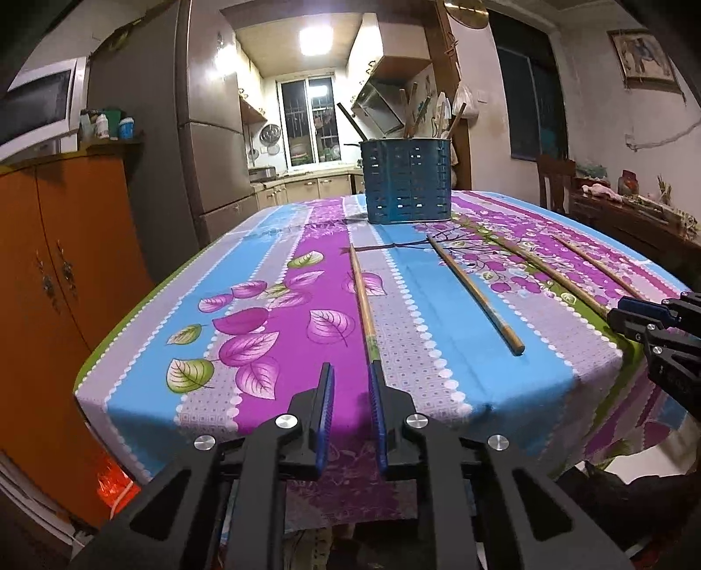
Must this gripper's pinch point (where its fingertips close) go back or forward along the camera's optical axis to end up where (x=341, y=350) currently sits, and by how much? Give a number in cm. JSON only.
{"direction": "forward", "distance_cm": 3.5}

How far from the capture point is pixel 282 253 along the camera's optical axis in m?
0.349

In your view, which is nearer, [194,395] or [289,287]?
[194,395]

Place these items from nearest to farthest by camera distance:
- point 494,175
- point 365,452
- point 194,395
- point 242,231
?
point 365,452
point 194,395
point 242,231
point 494,175

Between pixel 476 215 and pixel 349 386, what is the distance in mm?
454

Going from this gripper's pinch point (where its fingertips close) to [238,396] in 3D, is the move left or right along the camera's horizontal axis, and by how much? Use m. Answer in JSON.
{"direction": "left", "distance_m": 0.062}

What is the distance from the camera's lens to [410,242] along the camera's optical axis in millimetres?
334

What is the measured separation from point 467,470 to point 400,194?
408mm

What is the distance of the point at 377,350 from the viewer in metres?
0.159

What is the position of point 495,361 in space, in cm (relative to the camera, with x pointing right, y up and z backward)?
(8.5, -3.7, -13.7)

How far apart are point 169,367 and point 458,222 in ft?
1.439

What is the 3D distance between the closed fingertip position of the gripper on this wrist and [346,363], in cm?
2.4

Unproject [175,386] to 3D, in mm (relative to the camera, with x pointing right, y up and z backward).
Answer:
(-114, -57, -144)

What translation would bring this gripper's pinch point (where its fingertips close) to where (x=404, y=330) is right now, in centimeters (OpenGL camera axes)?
(3.7, 1.4, -4.6)

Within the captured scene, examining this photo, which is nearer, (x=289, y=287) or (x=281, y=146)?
(x=289, y=287)

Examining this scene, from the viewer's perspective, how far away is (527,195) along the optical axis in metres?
1.560

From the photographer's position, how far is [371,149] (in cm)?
37.8

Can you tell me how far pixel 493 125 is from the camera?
1.306 metres

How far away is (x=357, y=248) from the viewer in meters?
0.329

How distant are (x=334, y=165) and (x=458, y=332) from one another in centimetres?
356.5

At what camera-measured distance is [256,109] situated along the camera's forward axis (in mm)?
2243

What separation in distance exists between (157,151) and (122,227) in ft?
0.977

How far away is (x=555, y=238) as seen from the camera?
31.3 centimetres

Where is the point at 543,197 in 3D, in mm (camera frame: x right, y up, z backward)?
(1450, 760, -1527)

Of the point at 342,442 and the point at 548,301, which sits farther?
the point at 548,301

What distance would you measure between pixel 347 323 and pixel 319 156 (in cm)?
371.4

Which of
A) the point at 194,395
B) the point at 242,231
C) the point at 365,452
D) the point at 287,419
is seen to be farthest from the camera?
the point at 242,231
